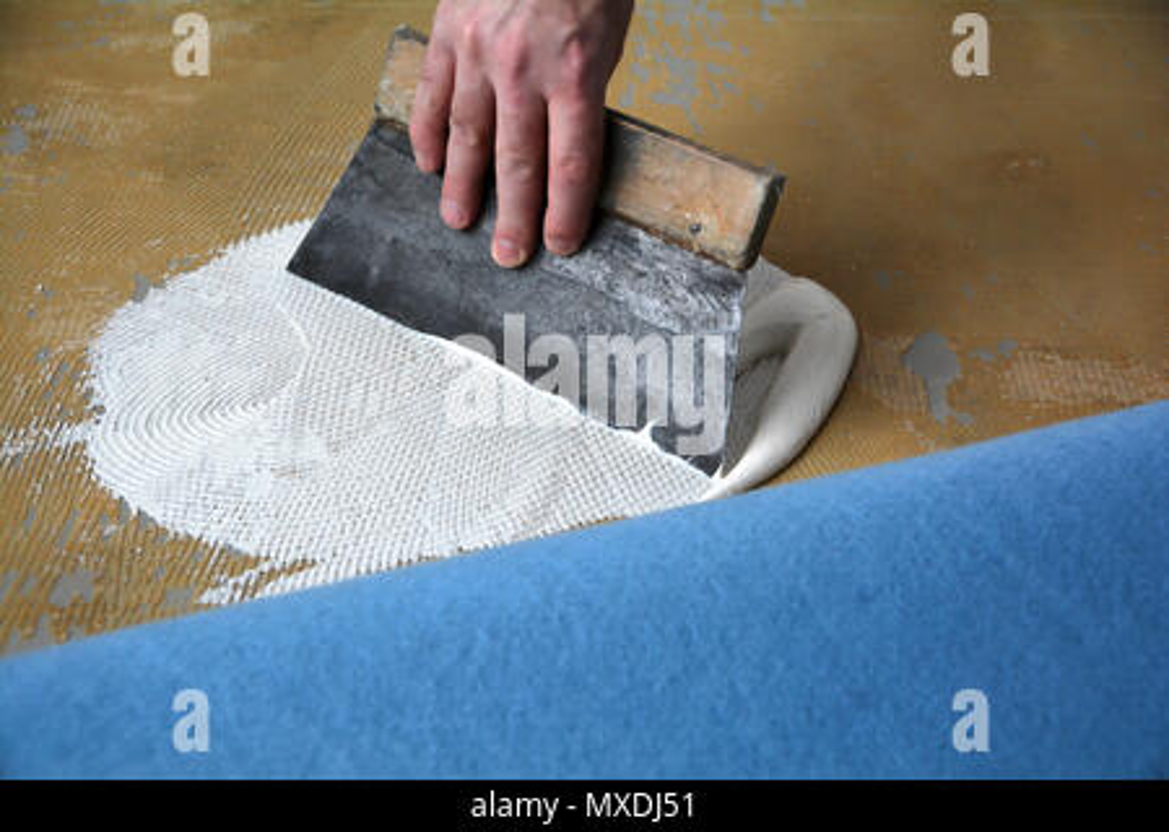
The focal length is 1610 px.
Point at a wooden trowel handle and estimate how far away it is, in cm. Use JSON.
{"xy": [642, 172], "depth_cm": 83.5}
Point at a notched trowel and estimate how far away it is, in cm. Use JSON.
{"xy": [575, 300], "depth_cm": 86.6}
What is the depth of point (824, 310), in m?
0.938
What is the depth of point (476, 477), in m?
0.868
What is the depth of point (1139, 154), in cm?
108.6
